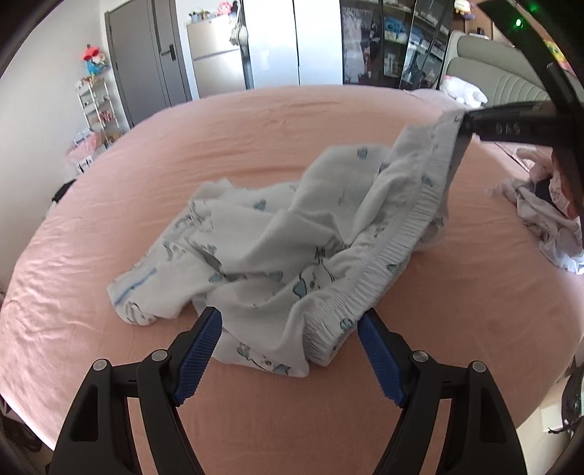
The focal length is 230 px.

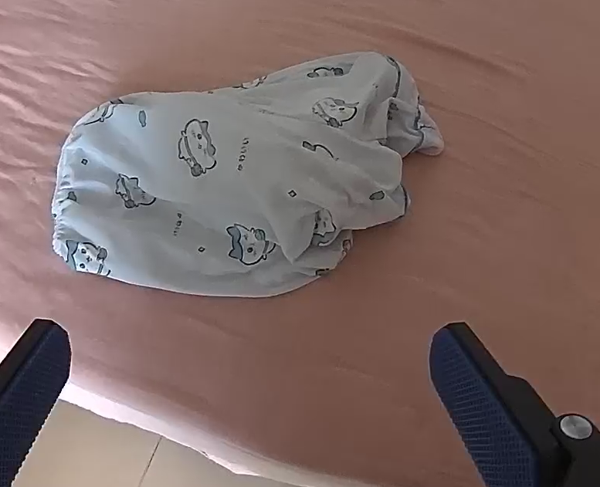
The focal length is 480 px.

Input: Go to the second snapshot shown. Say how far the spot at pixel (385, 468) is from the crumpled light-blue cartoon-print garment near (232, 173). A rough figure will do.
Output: 21 cm
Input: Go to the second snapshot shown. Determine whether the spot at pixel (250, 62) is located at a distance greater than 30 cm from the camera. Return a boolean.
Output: True
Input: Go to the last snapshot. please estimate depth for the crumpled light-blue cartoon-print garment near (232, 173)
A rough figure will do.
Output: 29 cm
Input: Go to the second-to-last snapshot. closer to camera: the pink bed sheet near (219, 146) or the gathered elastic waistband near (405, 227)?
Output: The gathered elastic waistband
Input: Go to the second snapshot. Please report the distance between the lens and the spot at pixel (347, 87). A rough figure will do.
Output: 36 cm
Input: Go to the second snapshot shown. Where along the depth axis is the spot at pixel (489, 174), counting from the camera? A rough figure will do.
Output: 36 cm
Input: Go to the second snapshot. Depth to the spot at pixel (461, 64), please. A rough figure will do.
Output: 42 cm
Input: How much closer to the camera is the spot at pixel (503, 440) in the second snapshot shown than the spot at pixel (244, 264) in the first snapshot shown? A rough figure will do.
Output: 6 cm
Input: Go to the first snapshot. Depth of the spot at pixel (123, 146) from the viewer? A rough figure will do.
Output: 56 cm
